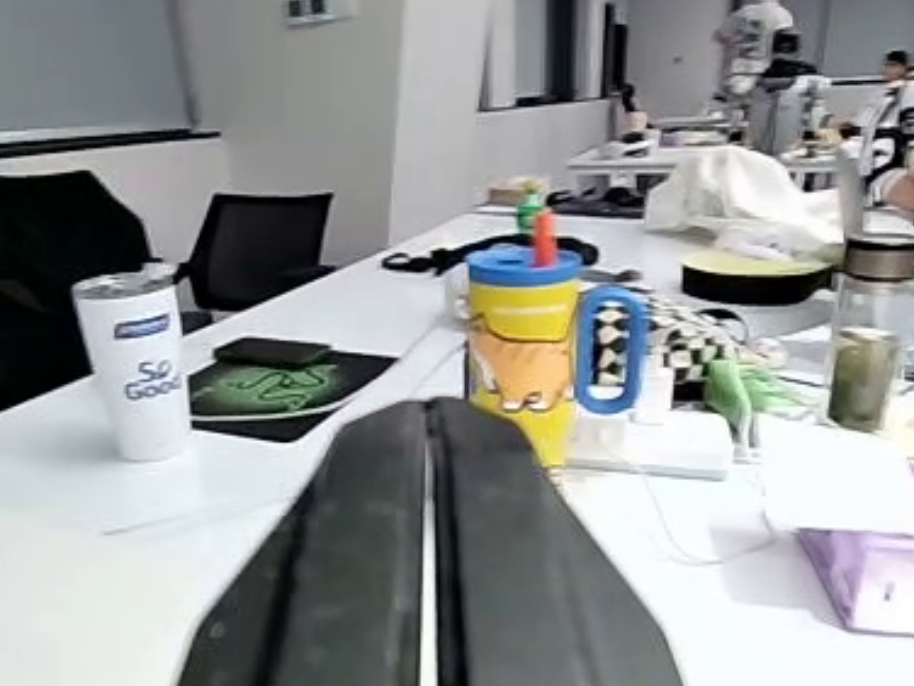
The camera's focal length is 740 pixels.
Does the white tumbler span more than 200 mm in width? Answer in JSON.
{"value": false}

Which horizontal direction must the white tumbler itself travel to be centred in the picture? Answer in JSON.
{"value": "right"}

